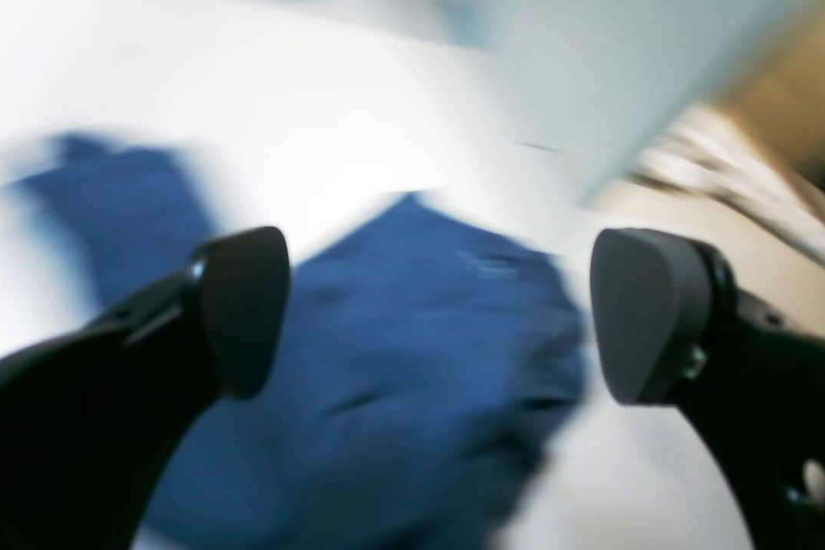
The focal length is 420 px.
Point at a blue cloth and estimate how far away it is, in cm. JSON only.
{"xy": [114, 193], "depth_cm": 24.0}
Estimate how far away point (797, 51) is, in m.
0.97
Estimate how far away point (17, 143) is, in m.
0.23
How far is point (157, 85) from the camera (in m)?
0.29
